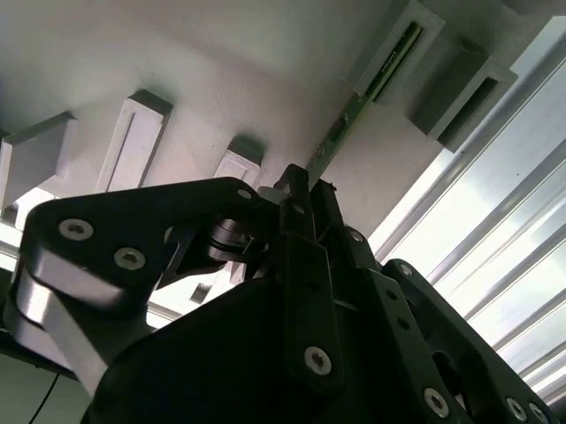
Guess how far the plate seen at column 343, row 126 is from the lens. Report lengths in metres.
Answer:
0.153 m
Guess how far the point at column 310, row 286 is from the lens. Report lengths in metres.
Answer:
0.085 m
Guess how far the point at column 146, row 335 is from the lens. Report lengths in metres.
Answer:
0.071 m
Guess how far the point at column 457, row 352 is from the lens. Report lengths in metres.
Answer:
0.097 m
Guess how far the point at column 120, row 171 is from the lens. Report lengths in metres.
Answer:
0.166 m
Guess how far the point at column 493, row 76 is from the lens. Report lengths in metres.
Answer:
0.129 m
